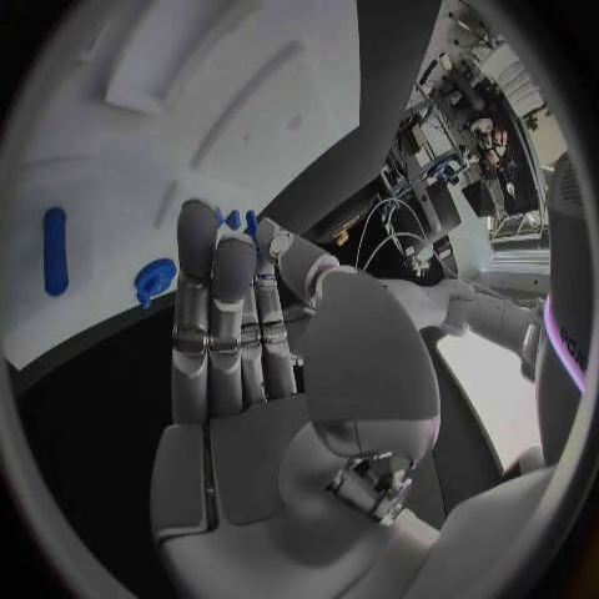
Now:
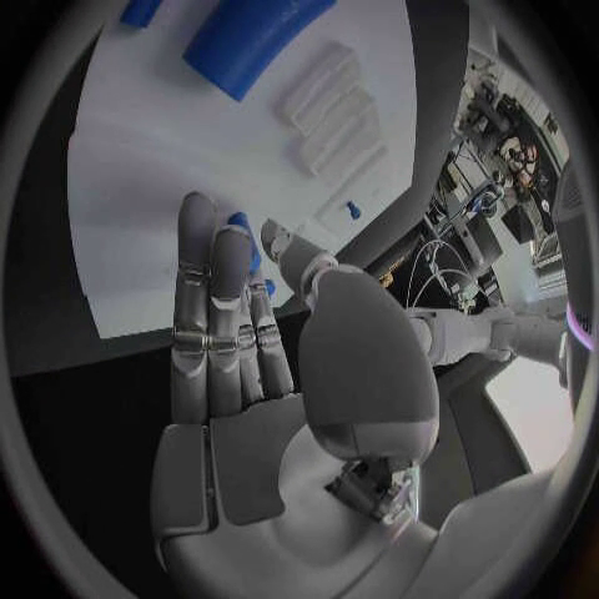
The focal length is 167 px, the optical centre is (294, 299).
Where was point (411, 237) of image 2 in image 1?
[366, 194]
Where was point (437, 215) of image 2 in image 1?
[396, 176]
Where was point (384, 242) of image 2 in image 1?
[331, 198]
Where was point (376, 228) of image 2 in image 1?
[314, 180]
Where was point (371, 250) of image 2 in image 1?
[313, 206]
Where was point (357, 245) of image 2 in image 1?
[290, 200]
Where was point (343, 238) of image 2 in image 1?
[263, 193]
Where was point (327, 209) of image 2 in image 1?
[210, 152]
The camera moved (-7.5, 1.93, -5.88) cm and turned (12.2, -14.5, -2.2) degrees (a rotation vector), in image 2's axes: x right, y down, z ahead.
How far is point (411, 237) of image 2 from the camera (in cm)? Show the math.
Match in image 1: (366, 194)
Lens distortion: too large to triangulate
Depth by eye ≈ 112.4 cm
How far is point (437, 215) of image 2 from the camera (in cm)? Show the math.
Match in image 1: (396, 176)
Lens distortion: too large to triangulate
Depth by eye ≈ 125.1 cm
